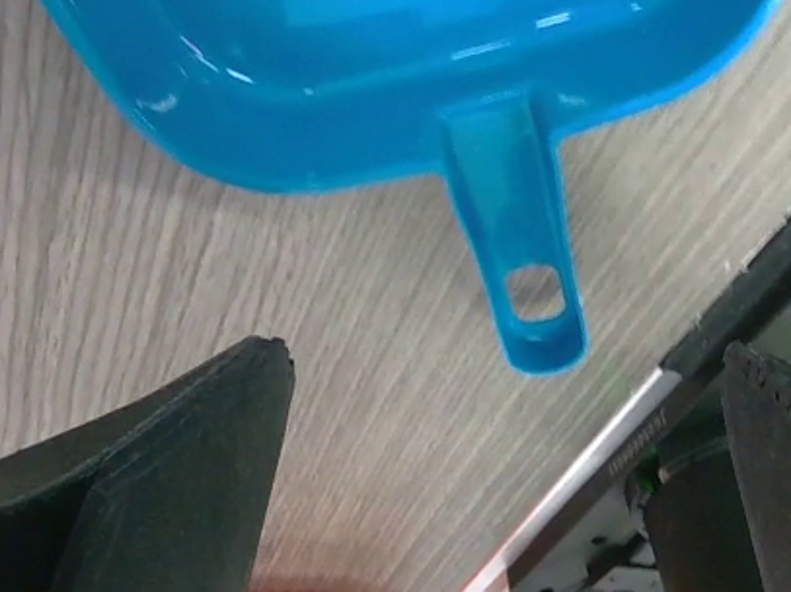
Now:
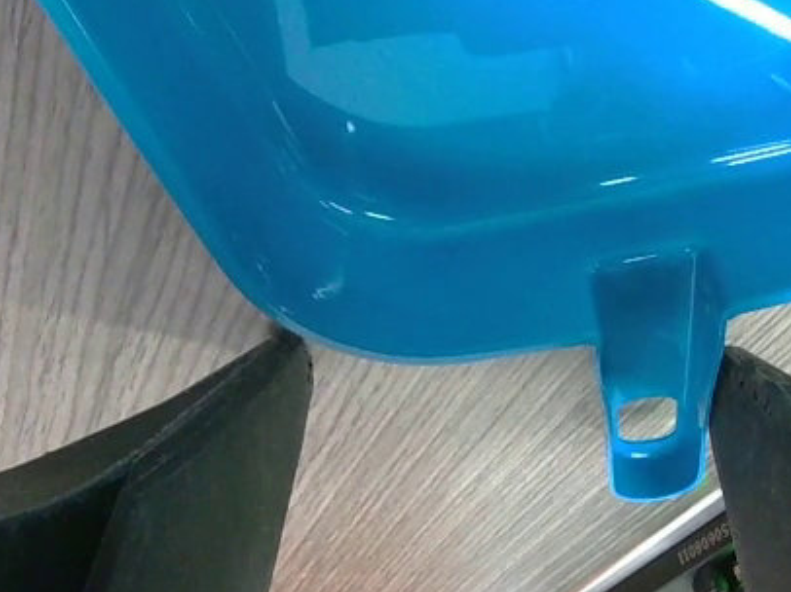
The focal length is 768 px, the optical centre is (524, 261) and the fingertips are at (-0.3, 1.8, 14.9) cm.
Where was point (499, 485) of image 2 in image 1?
[422, 389]
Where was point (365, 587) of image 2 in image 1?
[315, 515]
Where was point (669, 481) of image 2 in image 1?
[560, 350]
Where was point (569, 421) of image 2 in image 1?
[474, 312]
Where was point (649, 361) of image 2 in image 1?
[516, 220]
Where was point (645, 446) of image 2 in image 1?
[540, 328]
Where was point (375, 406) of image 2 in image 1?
[290, 296]
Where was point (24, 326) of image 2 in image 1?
out of view
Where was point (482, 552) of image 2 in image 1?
[420, 470]
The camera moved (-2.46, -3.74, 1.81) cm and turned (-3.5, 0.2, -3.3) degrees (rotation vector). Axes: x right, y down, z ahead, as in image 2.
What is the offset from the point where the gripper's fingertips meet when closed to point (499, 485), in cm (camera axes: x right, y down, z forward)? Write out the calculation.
Same point in image 1: (422, 389)
Lens distortion: small
Corrected for the turn = (422, 389) rotated by (3.5, -0.2, 3.3) degrees = (414, 335)
Shift in y = 335 - 485 = -150 px
Pixels from centre = 335 - 261 = 74 px
Depth = (focal length · move down - pixels from centre · move ahead) / shift = (768 · (-3.74) - 74 · 1.81) / (-150) = (-2872.32 - 133.94) / (-150) = -3006.26 / (-150) = 20.0 cm
Right of the camera = (x - centre x) · depth / focal length = (499 - 524) · 20.0 / 768 = -0.7 cm
Down from the camera = (y - centre y) · depth / focal length = (485 - 261) · 20.0 / 768 = 5.8 cm
Offset = (right, down, depth) - fingertips = (-0.7, 5.8, 20.0) - (-0.3, 1.8, 14.9) = (-0.4, 4.0, 5.1) cm
Between the fingers? no
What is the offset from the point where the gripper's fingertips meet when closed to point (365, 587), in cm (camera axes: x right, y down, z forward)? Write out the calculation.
Same point in image 1: (315, 515)
Lens distortion: small
Corrected for the turn = (315, 515) rotated by (3.5, -0.2, 3.3) degrees = (303, 452)
Shift in y = 452 - 587 = -135 px
Pixels from centre = 452 - 261 = 191 px
Depth = (focal length · move down - pixels from centre · move ahead) / shift = (768 · (-3.74) - 191 · 1.81) / (-135) = (-2872.32 - 345.71) / (-135) = -3218.03 / (-135) = 23.8 cm
Right of the camera = (x - centre x) · depth / focal length = (365 - 524) · 23.8 / 768 = -4.9 cm
Down from the camera = (y - centre y) · depth / focal length = (587 - 261) · 23.8 / 768 = 10.1 cm
Offset = (right, down, depth) - fingertips = (-4.9, 10.1, 23.8) - (-0.3, 1.8, 14.9) = (-4.6, 8.3, 8.9) cm
Between the fingers? no
